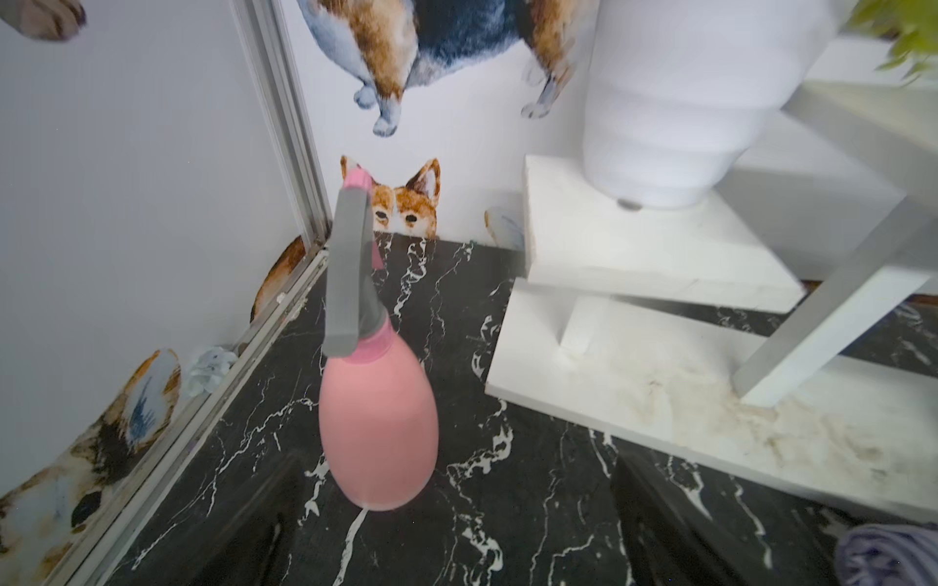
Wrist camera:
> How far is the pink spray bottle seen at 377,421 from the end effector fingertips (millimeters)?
It's 93 mm.
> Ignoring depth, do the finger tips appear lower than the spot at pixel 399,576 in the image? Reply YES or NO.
NO.
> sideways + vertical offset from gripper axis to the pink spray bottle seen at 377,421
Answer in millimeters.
Move the gripper 43 mm left and 52 mm down.
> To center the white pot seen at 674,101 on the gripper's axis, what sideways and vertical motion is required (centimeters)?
Aligning the claw with the white pot seen at 674,101 in the gripper's own frame takes 11.7 cm right and 9.1 cm up.
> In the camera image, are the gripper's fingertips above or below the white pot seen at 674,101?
In the camera image, the gripper's fingertips are below the white pot seen at 674,101.
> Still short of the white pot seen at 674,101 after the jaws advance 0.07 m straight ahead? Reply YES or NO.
YES
